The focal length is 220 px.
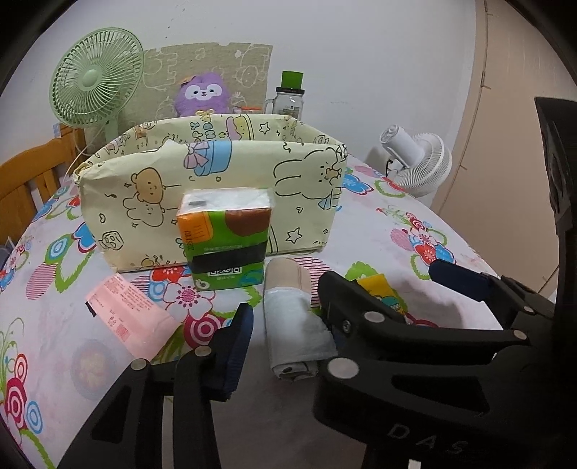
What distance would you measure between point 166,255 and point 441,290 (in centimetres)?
24.9

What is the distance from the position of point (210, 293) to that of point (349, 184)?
0.902 ft

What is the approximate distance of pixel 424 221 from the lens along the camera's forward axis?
284 millimetres

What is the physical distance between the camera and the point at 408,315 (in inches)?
6.19

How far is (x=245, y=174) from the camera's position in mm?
127

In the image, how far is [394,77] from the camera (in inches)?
22.93

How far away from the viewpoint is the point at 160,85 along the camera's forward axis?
38.8 cm

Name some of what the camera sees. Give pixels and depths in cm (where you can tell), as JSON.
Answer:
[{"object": "pink pack", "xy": [132, 314], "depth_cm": 11.6}, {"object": "purple plush", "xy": [203, 94], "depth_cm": 39.3}, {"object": "green lid", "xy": [292, 80], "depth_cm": 41.6}, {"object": "green-orange tissue pack", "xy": [225, 234], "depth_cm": 11.9}, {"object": "green fan", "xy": [96, 80]}, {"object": "cream cartoon-print fabric bin", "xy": [215, 183], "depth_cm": 12.5}]

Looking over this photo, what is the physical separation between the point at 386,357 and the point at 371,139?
0.89 metres

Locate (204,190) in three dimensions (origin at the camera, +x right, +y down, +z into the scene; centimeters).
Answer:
(-5.0, -3.6, 12.0)

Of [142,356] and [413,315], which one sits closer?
[142,356]

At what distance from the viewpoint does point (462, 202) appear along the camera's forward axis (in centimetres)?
91.9

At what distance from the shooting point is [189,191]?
0.12 meters

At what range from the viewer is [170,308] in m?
0.14

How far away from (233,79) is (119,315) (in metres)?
0.63

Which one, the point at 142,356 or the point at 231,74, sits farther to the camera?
the point at 231,74

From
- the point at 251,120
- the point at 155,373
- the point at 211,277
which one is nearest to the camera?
the point at 155,373

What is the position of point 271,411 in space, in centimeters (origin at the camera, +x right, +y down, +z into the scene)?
(-1.0, 8.7, 9.9)
